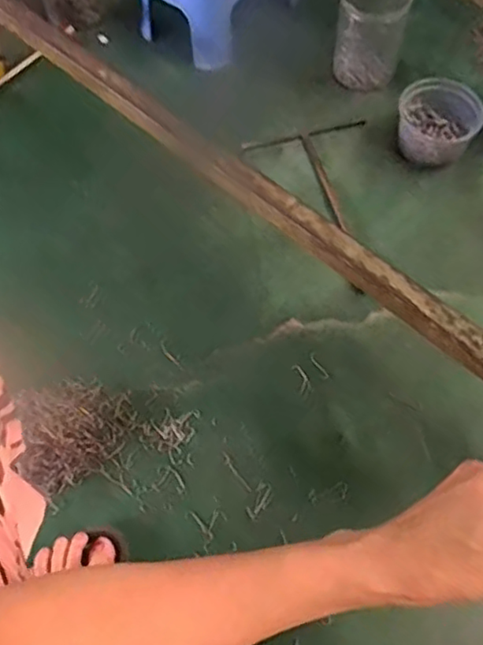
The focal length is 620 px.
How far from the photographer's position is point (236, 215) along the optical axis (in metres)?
0.834

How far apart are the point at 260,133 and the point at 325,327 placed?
0.330m

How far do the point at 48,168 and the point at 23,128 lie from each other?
3.31 inches

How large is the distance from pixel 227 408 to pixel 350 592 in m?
0.431

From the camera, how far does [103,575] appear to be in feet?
1.014

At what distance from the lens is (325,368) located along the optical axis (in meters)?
0.750

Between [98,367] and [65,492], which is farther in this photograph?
[98,367]

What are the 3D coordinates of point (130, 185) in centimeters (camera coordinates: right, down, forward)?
(-15.9, -19.6, 89.4)

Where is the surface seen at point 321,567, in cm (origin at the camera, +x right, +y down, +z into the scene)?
(4.1, 12.5, 30.9)

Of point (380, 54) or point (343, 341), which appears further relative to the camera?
point (380, 54)

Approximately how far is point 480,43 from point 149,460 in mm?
842

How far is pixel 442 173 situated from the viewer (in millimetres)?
909

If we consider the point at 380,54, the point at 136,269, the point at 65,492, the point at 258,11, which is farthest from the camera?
the point at 258,11

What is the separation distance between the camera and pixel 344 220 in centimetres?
85.9

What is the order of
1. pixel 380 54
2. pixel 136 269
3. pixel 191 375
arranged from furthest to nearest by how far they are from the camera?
pixel 380 54 > pixel 136 269 > pixel 191 375

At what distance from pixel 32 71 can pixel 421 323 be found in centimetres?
74.9

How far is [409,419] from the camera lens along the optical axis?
0.714 meters

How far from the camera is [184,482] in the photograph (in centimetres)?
69.4

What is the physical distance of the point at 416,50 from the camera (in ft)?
3.147

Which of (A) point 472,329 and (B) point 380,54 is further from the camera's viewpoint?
(B) point 380,54

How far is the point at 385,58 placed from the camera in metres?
0.964

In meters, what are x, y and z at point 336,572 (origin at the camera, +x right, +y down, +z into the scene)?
(0.048, 0.127, 0.308)

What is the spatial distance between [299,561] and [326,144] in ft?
2.388
